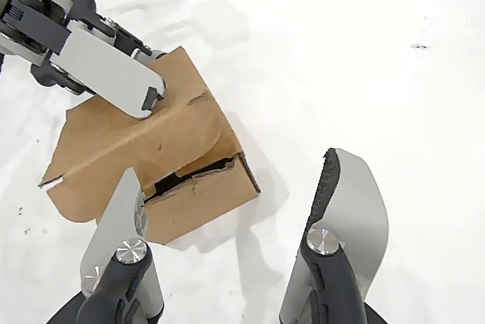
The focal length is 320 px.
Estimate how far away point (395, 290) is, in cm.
19.6
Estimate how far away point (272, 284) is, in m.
0.215
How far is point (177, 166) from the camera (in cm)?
17.1
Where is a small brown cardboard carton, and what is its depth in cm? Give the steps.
Position in the image: (187, 158)
Edges: (60, 212), (225, 117)
Span in pixels = √((225 − 60)² + (212 − 117)²) = 190 px
True span ≈ 9.9 cm
Distance = focal length × true span / span in pixels = 320 × 9.9 / 190 = 16.7 cm
